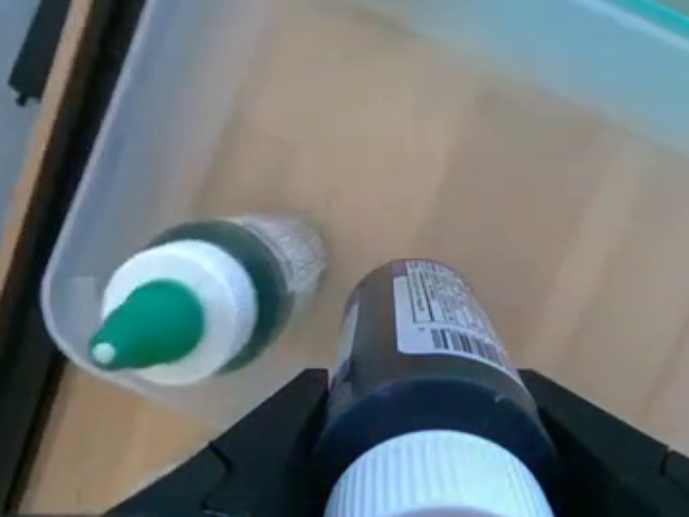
I'm trying to tell which is farther from the camera, the point at (556, 379) or the point at (576, 415). Answer: The point at (556, 379).
Which of the point at (249, 222) or the point at (645, 379) is the shorter distance from the camera? Answer: The point at (249, 222).
How much distance lies between the point at (130, 147) and the point at (645, 379), point to point in centimeters? A rough figure will do. Answer: 19 centimetres.
does the camera sit more than 30 centimetres from the point at (31, 388) Answer: No.
I need the actual distance from the point at (556, 379) to the point at (31, 388), not the on-screen one. [centimeters] A rough figure will do. Answer: 18 centimetres.
Tell me the distance between the point at (228, 213) and the point at (576, 415). [centimeters] A rough figure will do. Answer: 15 centimetres.
